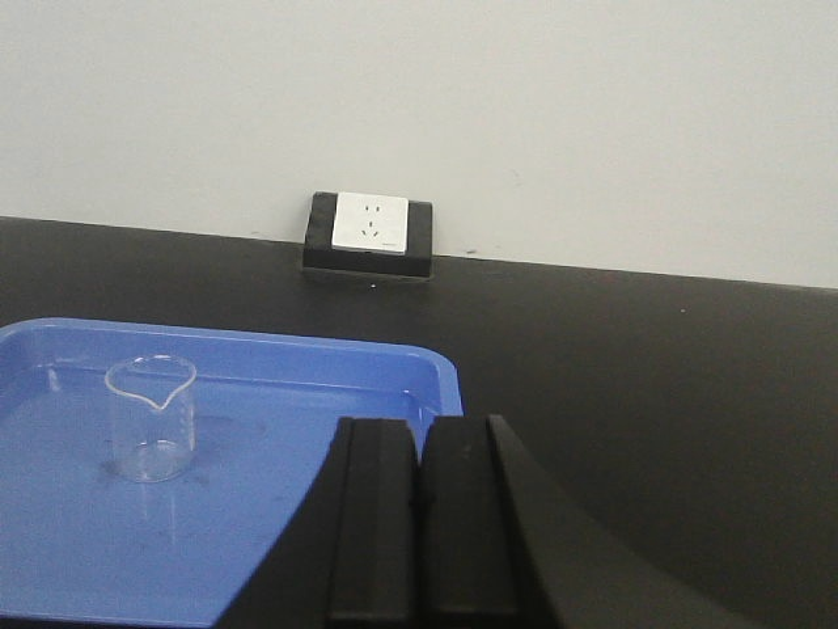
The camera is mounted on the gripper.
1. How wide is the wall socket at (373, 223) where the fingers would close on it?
roughly 8.6 cm
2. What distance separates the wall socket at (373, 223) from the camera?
roughly 77.8 cm
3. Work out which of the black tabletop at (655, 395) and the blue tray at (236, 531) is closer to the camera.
the blue tray
